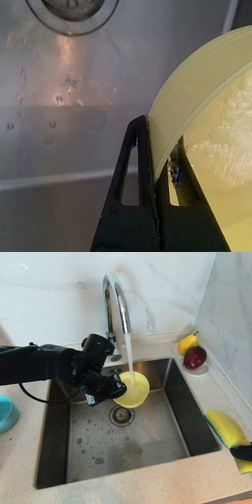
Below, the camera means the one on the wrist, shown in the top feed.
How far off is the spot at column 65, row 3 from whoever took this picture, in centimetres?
Roughly 33.6 centimetres.
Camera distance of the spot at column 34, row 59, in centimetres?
Roughly 34.1 centimetres.
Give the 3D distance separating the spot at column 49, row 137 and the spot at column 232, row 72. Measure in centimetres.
Roughly 33.2 centimetres.
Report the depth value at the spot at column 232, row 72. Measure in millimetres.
Roughly 83 millimetres.
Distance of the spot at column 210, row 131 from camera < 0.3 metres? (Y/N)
Y.
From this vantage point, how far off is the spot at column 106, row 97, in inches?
Roughly 15.8 inches.
